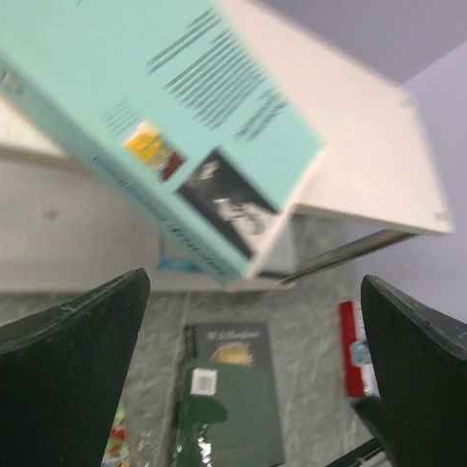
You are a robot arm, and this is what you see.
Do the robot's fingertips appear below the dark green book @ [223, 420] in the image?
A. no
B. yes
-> A. no
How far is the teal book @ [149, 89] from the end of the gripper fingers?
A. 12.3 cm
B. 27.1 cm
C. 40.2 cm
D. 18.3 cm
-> A. 12.3 cm
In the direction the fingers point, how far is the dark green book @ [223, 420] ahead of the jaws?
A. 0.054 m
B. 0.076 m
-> A. 0.054 m
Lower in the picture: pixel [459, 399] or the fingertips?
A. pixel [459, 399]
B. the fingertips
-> A. pixel [459, 399]
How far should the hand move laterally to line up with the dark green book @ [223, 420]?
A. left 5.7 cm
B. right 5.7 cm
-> A. left 5.7 cm
